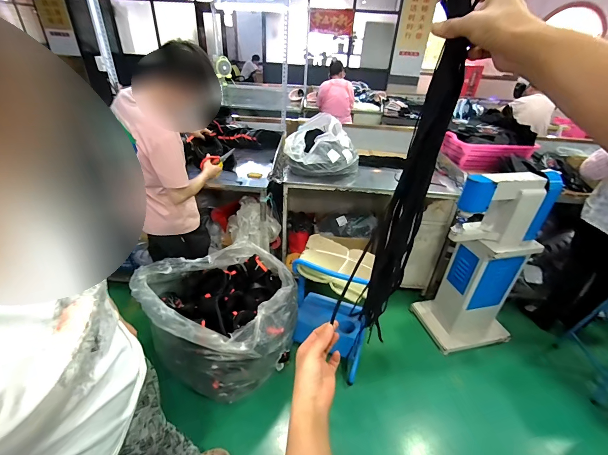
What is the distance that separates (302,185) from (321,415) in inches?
54.22

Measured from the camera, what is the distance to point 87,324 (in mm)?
398

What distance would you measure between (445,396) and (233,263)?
3.969ft

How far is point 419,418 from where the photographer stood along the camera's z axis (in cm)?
137.3

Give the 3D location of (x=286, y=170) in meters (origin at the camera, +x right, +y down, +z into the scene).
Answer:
(-0.103, -0.338, 1.740)

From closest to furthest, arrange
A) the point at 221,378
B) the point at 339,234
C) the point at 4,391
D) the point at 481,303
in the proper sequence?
the point at 4,391, the point at 221,378, the point at 481,303, the point at 339,234

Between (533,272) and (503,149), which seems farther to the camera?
(533,272)

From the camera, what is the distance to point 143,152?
1.073 metres

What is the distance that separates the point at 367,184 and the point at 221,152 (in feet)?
2.700

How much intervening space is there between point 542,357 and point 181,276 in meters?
1.996

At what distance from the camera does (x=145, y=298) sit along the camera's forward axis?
1090 mm

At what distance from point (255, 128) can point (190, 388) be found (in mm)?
1623

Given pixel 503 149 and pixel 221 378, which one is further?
pixel 503 149

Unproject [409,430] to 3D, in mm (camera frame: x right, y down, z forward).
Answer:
(486, 935, 1348)

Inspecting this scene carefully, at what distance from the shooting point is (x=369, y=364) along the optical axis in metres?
1.560

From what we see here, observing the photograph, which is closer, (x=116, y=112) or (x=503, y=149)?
(x=116, y=112)

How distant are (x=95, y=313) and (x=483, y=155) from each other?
195.7 cm

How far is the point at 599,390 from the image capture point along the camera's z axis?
1480mm

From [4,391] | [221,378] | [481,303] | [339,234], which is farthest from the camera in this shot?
[339,234]

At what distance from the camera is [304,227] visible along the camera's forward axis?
2056mm

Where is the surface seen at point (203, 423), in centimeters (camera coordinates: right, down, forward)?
(-44.6, 86.7, 129.3)

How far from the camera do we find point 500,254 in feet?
4.743

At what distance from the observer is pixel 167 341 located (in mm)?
1143
